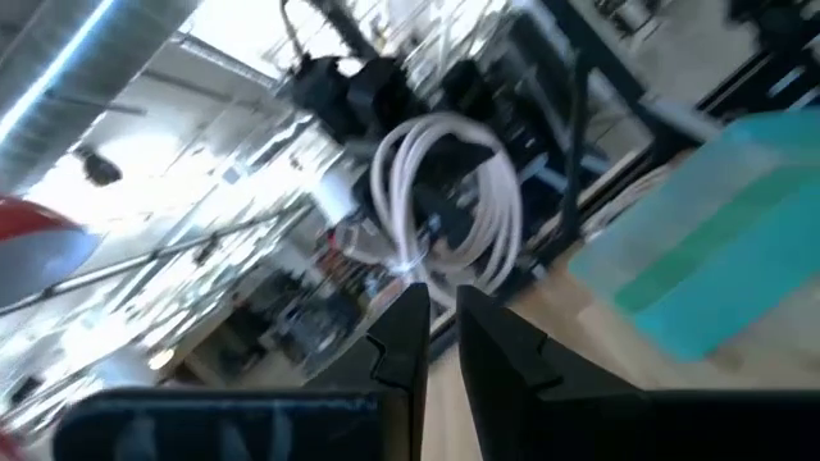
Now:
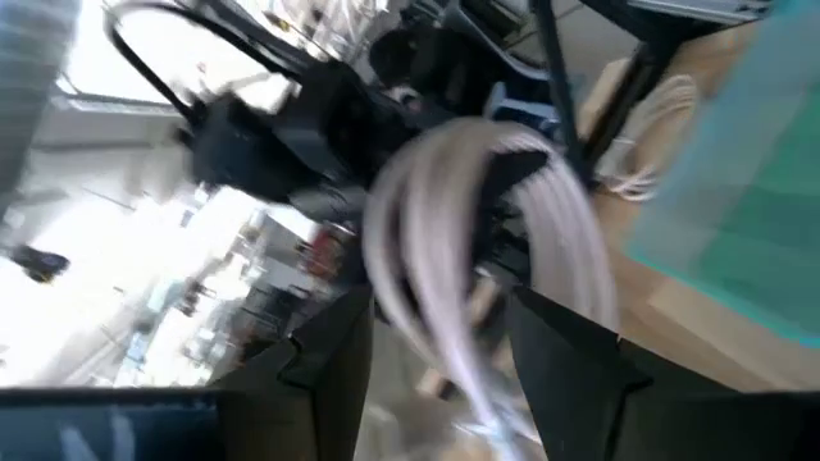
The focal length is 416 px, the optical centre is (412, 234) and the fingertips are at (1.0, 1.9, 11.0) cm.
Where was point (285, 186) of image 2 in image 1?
[343, 129]
